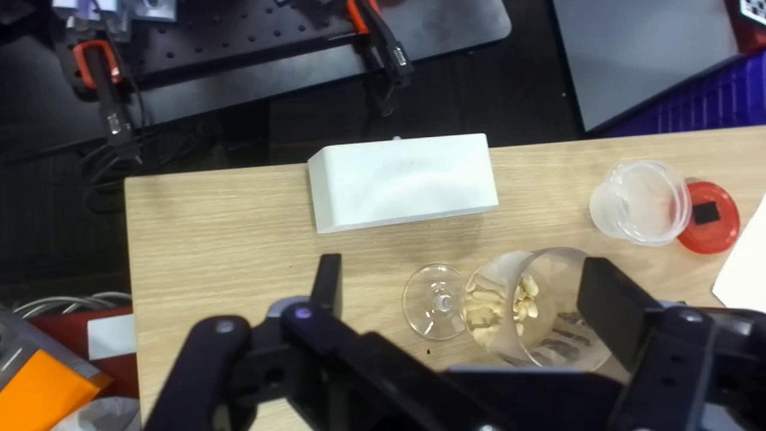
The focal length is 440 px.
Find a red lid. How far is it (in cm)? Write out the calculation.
Position in the image: (708, 237)
Endpoints: (705, 253), (717, 186)
Span in pixels = sqrt((717 - 705)^2 + (253 - 186)^2) = 68 px
True span ≈ 9.0 cm
Depth = focal length * true span / span in pixels = 440 * 9.0 / 68 = 58.2 cm
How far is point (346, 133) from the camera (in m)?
1.282
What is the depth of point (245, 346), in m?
0.104
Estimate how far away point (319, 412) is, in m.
0.106
